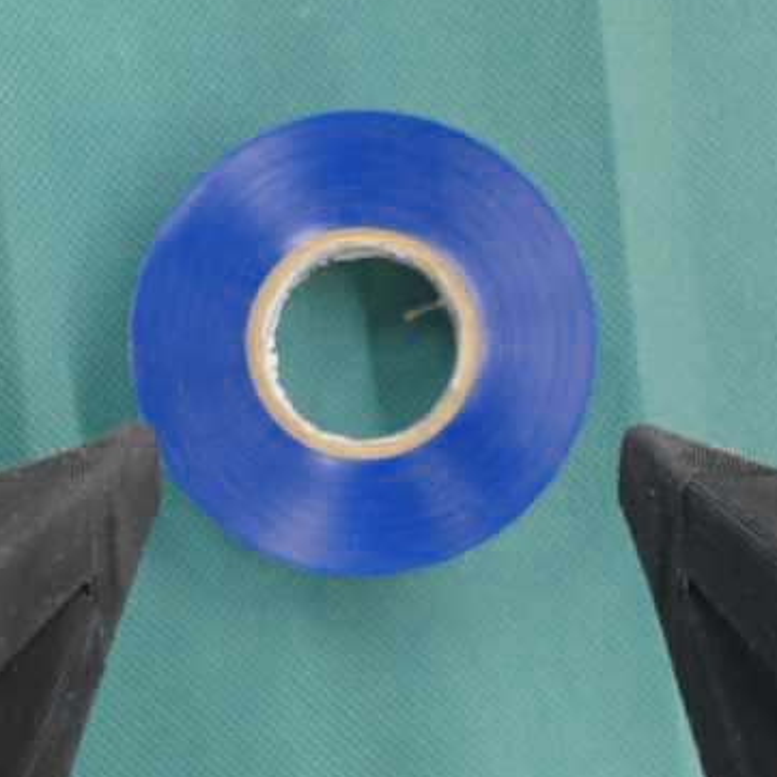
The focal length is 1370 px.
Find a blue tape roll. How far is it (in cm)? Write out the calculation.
Position in the image: (373, 177)
Endpoints: (201, 506), (526, 181)
Apparent size = sqrt((526 - 201)^2 + (506 - 181)^2) = 460 px
Physical size: about 7.4 cm
Depth = focal length * physical size / apparent size = 1370 * 7.4 / 460 = 22.0 cm
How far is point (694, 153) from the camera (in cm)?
23.7
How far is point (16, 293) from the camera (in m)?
0.24
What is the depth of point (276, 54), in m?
0.24
